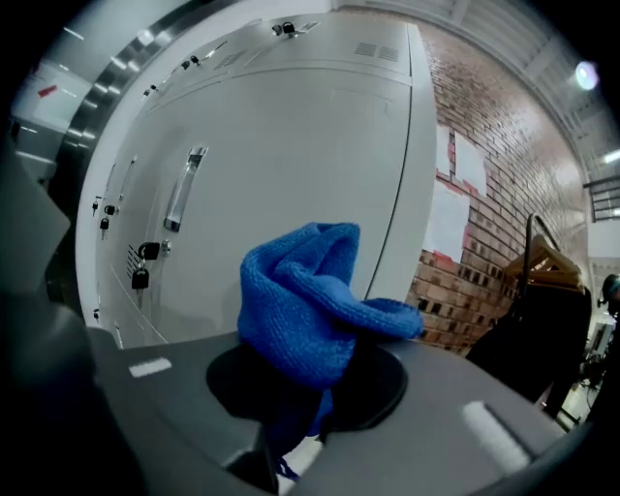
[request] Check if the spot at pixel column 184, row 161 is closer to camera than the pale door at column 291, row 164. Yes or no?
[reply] no
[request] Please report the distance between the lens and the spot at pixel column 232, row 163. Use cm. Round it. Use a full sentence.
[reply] The camera is separated from the spot at pixel column 232, row 163 by 12cm.
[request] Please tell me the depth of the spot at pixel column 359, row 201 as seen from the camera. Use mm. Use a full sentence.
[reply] In camera coordinates, the spot at pixel column 359, row 201 has a depth of 103mm.
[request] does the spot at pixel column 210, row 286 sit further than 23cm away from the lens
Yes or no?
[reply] no
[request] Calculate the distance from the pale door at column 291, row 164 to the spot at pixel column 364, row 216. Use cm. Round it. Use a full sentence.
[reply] The Euclidean distance from the pale door at column 291, row 164 to the spot at pixel column 364, row 216 measures 7cm.
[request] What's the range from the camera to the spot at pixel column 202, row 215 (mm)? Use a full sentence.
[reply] From the viewpoint of this photo, the spot at pixel column 202, row 215 is 127mm away.
